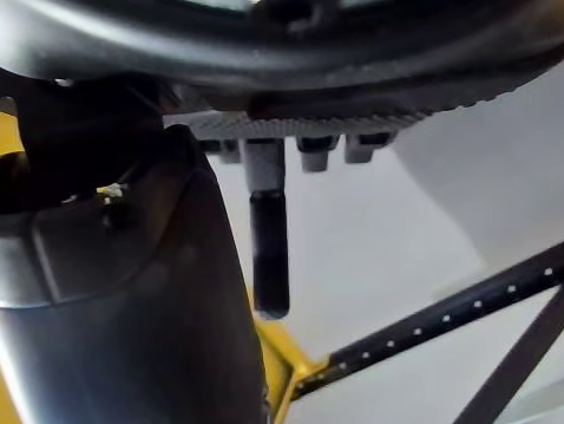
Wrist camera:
**I want to know how far pixel (158,31) is from pixel (143,392). Use cm. Answer in a sentence.**
The distance of pixel (158,31) from pixel (143,392) is about 5.7 centimeters.

**how far pixel (69,65) from pixel (164,249)
Use cm. Answer in a sentence.**
A straight line from pixel (69,65) to pixel (164,249) would be 3.3 centimeters long.

**How far back from the lens is pixel (158,31), in cm? Answer in a sentence.**
Pixel (158,31) sits 4.6 centimeters from the camera.

**Quick check: how far is pixel (267,111) from pixel (360,108), in cm? Answer in a sentence.**
Pixel (267,111) and pixel (360,108) sit about 1.7 centimeters from each other.

**Depth of pixel (209,343) from the viewer, in cm? Answer in a sentence.**
From where the picture was taken, pixel (209,343) is about 6.7 centimeters away.

